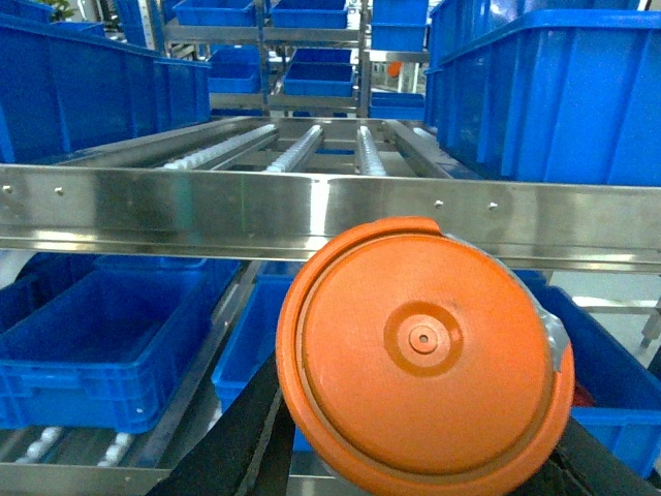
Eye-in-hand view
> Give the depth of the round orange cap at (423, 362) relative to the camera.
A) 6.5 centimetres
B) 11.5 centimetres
A
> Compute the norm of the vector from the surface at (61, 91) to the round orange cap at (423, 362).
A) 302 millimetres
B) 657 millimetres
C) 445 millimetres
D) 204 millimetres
B
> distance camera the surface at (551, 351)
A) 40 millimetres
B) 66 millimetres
B
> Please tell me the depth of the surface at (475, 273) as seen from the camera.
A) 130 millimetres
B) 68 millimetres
B
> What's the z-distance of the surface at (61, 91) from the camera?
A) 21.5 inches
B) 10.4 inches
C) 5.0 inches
A
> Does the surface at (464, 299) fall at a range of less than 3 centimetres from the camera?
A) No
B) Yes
A
